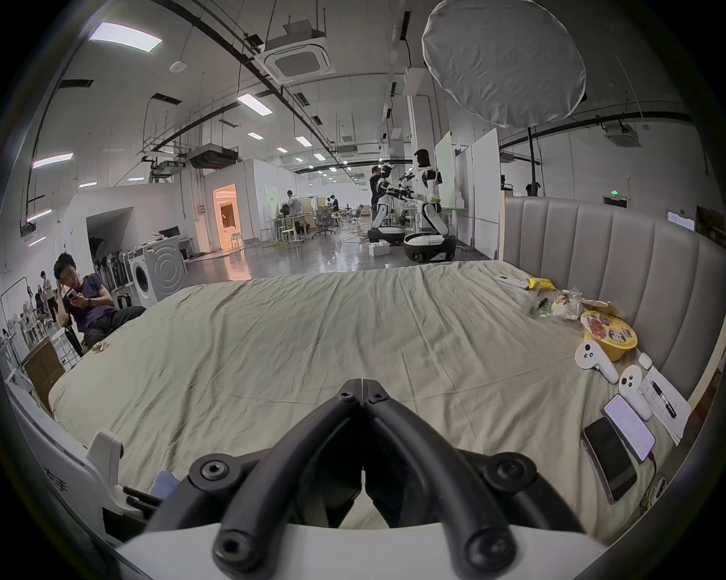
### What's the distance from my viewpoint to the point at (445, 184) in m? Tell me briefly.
Roughly 3.408 meters from the viewpoint.

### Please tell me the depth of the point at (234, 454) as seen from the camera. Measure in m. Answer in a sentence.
It's 0.220 meters away.

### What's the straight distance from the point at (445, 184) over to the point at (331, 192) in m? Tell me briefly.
Just about 4.168 meters.

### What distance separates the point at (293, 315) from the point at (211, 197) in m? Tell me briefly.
Somewhere around 7.791 meters.

